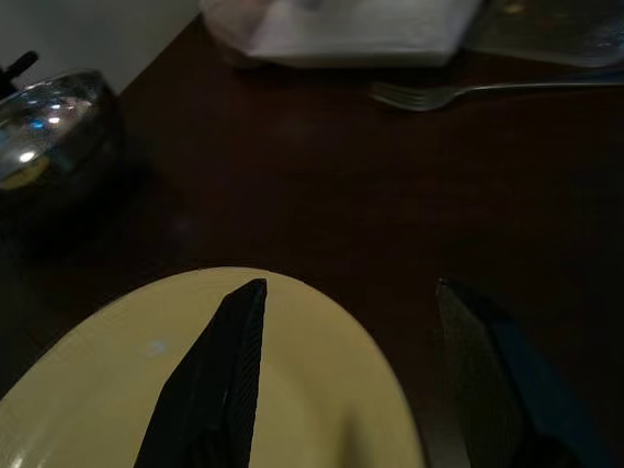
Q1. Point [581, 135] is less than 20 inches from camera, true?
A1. yes

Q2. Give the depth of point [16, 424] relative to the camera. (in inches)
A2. 8.4

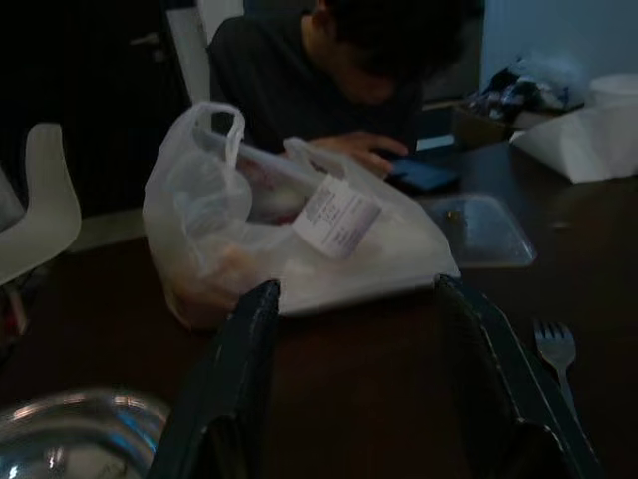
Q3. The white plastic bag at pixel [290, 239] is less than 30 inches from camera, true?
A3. yes

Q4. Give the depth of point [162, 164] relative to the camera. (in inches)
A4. 14.8

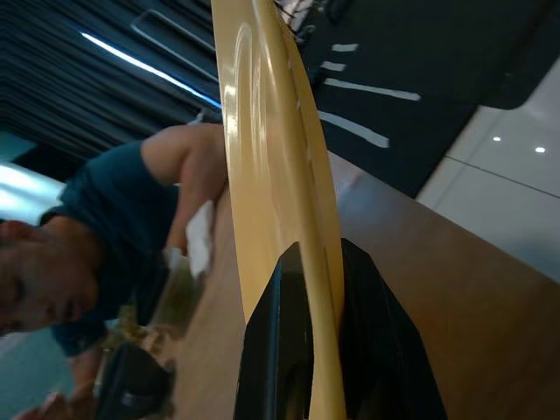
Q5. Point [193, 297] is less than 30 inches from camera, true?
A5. yes

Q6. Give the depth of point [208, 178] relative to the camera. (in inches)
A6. 23.6

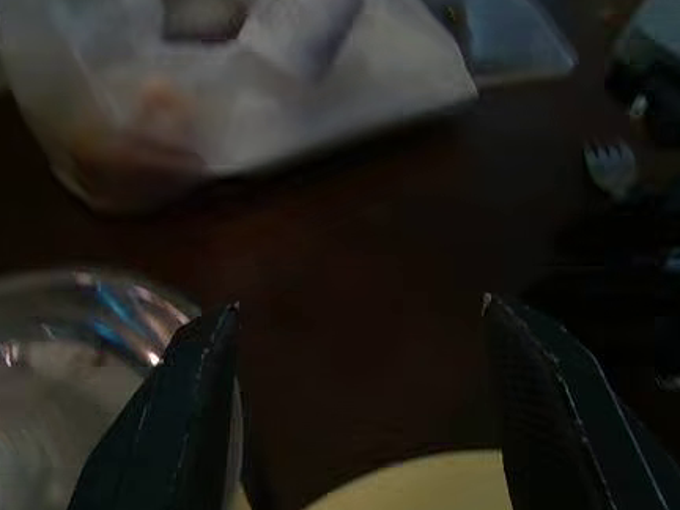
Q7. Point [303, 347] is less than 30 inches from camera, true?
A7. yes

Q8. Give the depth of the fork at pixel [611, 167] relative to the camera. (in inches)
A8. 14.1

